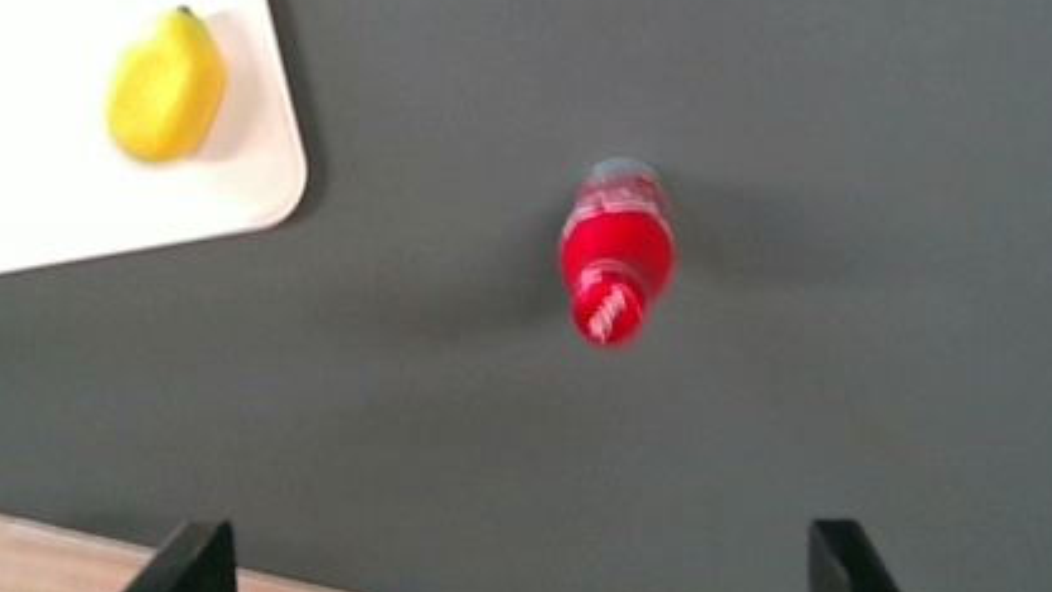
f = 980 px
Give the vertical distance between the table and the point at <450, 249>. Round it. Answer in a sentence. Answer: It's 0 cm up.
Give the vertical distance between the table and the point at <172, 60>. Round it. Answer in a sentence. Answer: It's 4 cm up.
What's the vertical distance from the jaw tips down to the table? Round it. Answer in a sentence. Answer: I'd estimate 38 cm.
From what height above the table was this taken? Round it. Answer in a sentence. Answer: The camera is at 52 cm.
